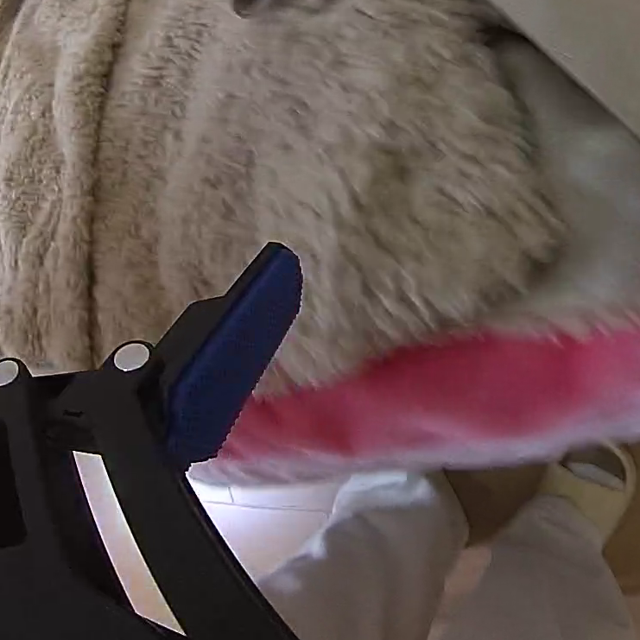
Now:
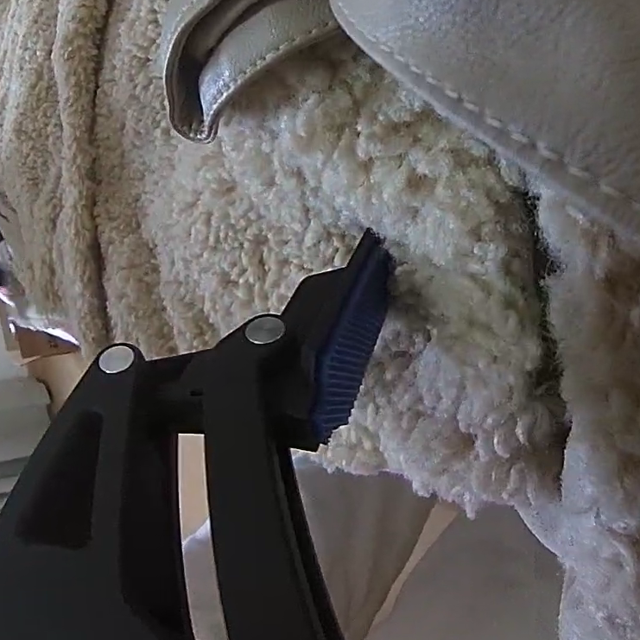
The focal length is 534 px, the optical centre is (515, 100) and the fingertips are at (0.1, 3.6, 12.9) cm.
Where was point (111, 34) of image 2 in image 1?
[118, 74]
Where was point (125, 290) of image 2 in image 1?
[121, 289]
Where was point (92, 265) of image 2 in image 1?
[85, 280]
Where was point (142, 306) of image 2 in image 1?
[139, 298]
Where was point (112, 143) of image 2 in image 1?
[115, 163]
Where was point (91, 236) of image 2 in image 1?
[87, 250]
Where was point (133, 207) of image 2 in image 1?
[133, 214]
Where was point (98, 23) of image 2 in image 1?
[105, 68]
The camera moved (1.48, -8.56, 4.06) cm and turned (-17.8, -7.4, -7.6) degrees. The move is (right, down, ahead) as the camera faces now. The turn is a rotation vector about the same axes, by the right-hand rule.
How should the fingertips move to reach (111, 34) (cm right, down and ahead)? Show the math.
Same point in image 1: (118, 74)
Lens distortion: large, but it has little effect on this depth
With the camera's turn undone = (118, 74) rotated by (17.8, 7.4, 7.6) degrees = (208, -140)
Parallax in y = -140 - 34 = -174 px
Pixels from centre = -140 - 100 = -240 px
Depth = (focal length * move down - pixels from centre * move ahead) / parallax = (534 * (-8.56) - (-240) * 4.06) / (-174) = (-4571.04 - (-974.4)) / (-174) = -3596.64 / (-174) = 20.7 cm
Right of the camera ~ -20.0 cm
Down from the camera ~ -3.3 cm
From the fingertips = (right, down, depth) - fingertips = (-20.0, -3.3, 20.7) - (0.1, 3.6, 12.9) = (-20.1, -6.9, 7.8) cm
Would the fingertips close on that exact spot? no
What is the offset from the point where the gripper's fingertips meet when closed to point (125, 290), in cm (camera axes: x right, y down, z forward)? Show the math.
Same point in image 1: (121, 289)
Lens distortion: too large to triangulate
Estimated depth ~ 18.3 cm
Right of the camera ~ -17.7 cm
Down from the camera ~ 8.7 cm
From the fingertips = (right, down, depth) - fingertips = (-17.7, 8.7, 18.3) - (0.1, 3.6, 12.9) = (-17.8, 5.1, 5.4) cm
Would the fingertips close on that exact spot? no
